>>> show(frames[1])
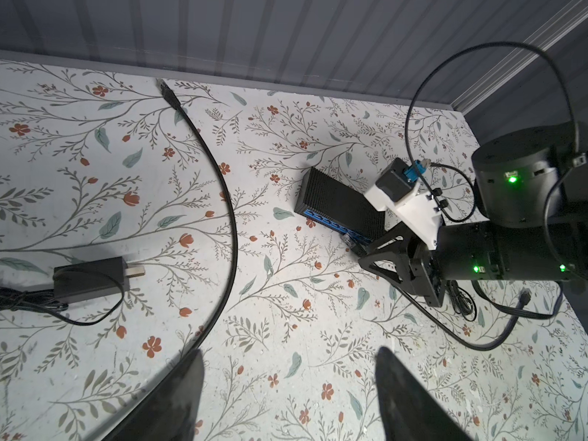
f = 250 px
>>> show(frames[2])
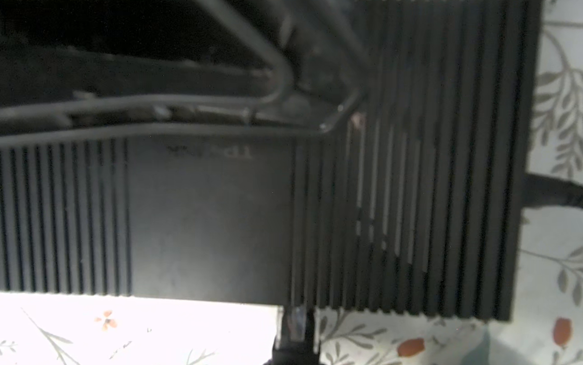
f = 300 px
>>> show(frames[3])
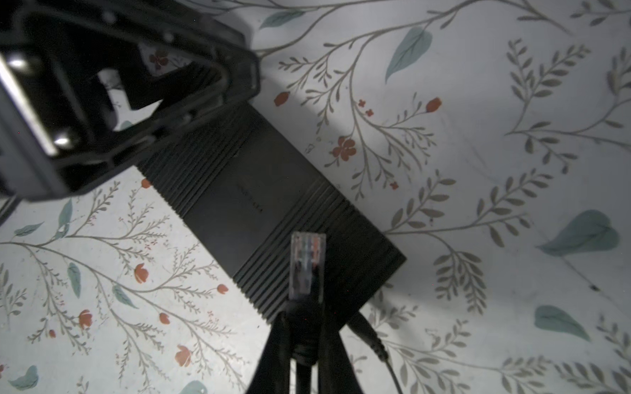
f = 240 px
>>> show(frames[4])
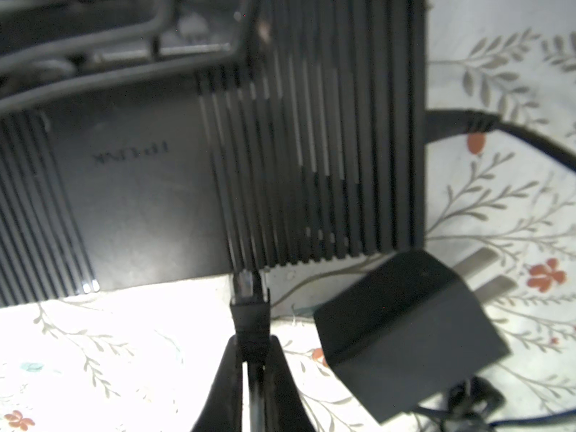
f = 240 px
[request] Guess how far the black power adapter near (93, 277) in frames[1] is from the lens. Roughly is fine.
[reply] 0.21 metres.
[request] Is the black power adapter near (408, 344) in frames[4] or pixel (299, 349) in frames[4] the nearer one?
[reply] The black power adapter near (408, 344) in frames[4].
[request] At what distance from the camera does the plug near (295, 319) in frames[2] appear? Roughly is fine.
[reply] 0.08 metres.
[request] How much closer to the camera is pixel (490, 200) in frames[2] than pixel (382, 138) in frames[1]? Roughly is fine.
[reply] 0.45 metres.
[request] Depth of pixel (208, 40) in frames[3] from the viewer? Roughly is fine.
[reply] 0.08 metres.
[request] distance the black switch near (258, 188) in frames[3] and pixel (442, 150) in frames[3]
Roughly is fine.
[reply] 0.10 metres.
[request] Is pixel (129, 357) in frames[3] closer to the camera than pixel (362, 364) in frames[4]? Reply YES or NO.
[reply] NO.
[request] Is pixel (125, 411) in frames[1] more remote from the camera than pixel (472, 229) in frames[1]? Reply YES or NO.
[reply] NO.
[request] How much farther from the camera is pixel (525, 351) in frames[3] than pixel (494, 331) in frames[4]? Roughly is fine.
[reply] 0.03 metres.
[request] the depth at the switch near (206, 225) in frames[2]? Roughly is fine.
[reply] 0.07 metres.
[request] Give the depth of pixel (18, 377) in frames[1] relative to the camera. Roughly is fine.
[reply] 0.20 metres.
